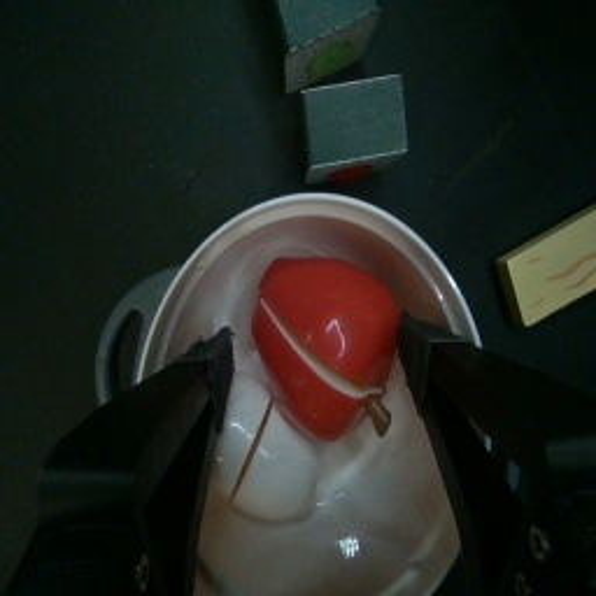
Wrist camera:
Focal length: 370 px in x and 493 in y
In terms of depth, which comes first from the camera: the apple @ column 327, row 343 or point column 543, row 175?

apple @ column 327, row 343

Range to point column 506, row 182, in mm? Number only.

176

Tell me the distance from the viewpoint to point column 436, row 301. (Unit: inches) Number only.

4.9

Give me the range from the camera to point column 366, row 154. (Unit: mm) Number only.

141

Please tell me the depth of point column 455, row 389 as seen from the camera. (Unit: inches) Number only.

4.1

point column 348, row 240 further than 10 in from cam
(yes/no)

No

